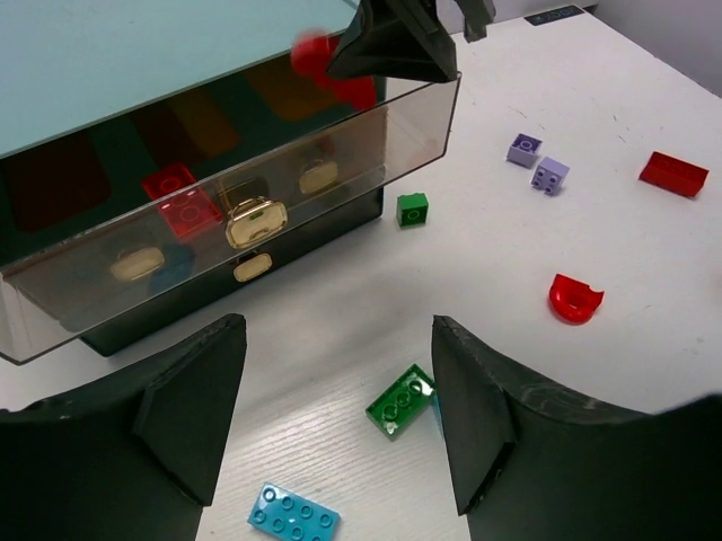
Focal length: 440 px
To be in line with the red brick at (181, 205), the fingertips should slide 8.9 cm left.
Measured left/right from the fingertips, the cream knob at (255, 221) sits 5.4 cm left.
